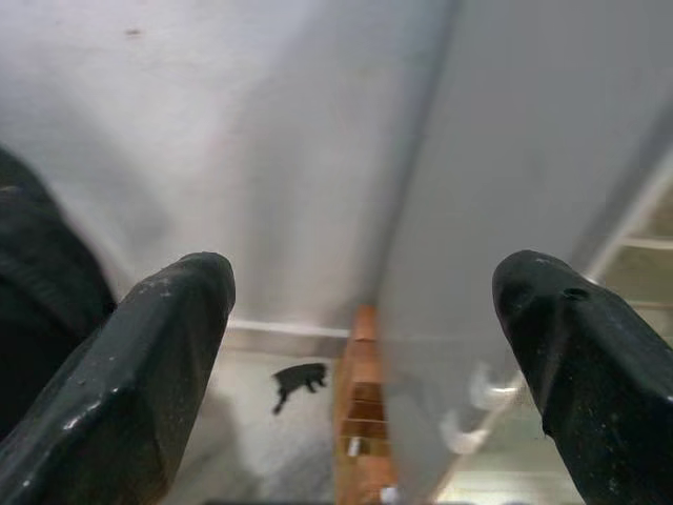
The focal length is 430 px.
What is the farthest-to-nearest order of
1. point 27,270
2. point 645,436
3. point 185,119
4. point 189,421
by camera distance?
point 185,119 > point 27,270 > point 189,421 > point 645,436

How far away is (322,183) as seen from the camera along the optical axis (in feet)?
2.512

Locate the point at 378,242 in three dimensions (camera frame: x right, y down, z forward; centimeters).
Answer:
(7.6, -1.9, 84.4)

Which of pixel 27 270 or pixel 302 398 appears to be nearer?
pixel 27 270

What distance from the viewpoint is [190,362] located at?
0.248 ft

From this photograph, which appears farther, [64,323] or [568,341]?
[64,323]

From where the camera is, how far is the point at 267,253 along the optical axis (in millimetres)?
852

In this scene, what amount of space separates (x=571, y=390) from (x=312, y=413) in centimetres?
91.1

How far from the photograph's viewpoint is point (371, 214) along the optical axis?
0.806 meters

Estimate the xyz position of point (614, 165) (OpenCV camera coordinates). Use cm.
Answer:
(15.9, -5.0, 24.5)

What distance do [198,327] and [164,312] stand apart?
0.040ft

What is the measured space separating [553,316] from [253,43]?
64.5 centimetres

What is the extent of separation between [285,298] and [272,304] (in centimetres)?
3.4

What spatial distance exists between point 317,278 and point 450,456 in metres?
0.500

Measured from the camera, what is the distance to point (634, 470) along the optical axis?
0.060 m

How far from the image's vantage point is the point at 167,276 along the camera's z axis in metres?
0.078

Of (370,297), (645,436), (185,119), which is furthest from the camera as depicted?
(370,297)

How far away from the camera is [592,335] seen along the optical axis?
0.067 metres

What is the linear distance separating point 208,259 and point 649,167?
0.804 feet

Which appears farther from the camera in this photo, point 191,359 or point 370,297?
point 370,297

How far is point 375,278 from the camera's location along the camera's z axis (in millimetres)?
894

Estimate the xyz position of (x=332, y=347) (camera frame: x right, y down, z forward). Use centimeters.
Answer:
(-1.5, 22.4, 100.4)

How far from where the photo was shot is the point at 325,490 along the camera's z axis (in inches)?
32.11
